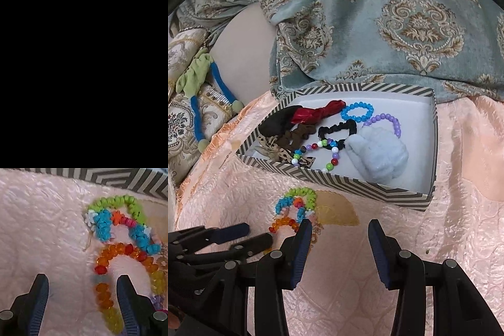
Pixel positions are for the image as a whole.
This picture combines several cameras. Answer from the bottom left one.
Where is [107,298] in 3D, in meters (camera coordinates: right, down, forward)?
(0.016, 0.033, 0.132)

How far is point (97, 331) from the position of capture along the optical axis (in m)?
0.125

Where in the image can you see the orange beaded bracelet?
[108,279]

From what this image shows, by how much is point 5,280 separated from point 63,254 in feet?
0.156

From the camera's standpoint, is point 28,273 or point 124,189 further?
point 124,189

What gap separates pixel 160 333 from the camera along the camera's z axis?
70 mm

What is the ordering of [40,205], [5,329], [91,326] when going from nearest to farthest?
[5,329] → [91,326] → [40,205]

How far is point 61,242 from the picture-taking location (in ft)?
0.476

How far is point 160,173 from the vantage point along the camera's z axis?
0.447 feet

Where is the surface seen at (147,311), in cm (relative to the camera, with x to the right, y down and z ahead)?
(3.0, 2.9, 8.5)

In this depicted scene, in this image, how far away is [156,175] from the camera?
140 mm

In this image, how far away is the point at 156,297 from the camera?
139 millimetres

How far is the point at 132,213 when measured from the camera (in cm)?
16.0

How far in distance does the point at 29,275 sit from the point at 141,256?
86mm

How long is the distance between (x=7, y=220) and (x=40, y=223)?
0.027 m

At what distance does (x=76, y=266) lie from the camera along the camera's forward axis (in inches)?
5.51

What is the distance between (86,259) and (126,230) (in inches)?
1.66

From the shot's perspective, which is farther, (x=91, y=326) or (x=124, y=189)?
(x=124, y=189)
